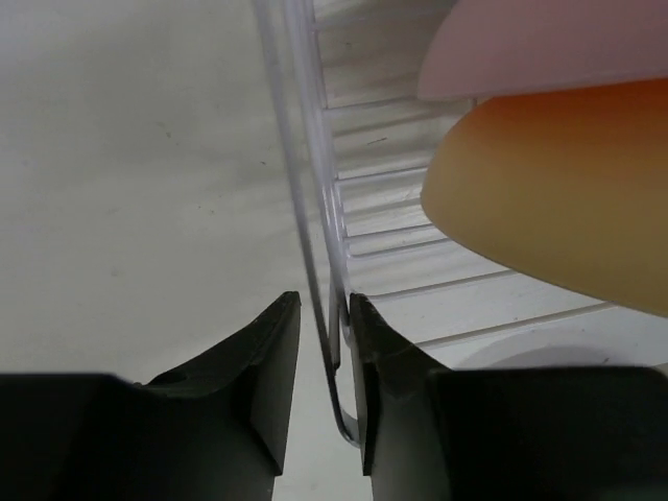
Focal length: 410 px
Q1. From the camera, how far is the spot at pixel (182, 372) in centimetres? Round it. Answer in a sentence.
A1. The depth of the spot at pixel (182, 372) is 8 cm.

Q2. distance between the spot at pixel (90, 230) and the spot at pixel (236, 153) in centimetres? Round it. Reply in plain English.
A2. Straight-line distance, the spot at pixel (90, 230) to the spot at pixel (236, 153): 8 cm.

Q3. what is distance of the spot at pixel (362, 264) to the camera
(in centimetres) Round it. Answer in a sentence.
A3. The spot at pixel (362, 264) sits 23 cm from the camera.

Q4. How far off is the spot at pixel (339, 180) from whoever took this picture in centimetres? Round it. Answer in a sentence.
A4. Looking through the camera, the spot at pixel (339, 180) is about 20 cm away.

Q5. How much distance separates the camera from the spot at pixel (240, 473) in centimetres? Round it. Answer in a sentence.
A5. From the viewpoint of this photo, the spot at pixel (240, 473) is 7 cm away.

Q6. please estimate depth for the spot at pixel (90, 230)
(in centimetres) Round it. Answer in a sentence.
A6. Along the camera's viewing axis, the spot at pixel (90, 230) is 19 cm out.

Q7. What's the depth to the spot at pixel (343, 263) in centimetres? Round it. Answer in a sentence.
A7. The z-distance from the camera to the spot at pixel (343, 263) is 22 cm.

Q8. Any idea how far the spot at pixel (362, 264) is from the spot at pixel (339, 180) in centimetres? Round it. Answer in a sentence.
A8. A string stretched from the spot at pixel (362, 264) to the spot at pixel (339, 180) would measure 5 cm.

